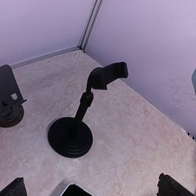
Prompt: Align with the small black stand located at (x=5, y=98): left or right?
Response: I'm going with left.

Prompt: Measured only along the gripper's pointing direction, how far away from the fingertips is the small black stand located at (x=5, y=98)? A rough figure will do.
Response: Approx. 246 mm.

